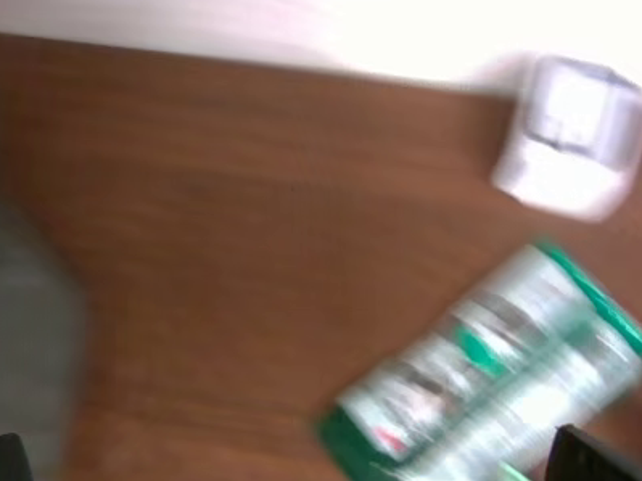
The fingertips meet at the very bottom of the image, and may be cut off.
The arm's lateral step to align the jaws with the green packet at pixel x=536, y=353 is twenty-two centimetres right.
Measured along the approach axis, the fingertips are short of the green packet at pixel x=536, y=353 by thirty-one centimetres.
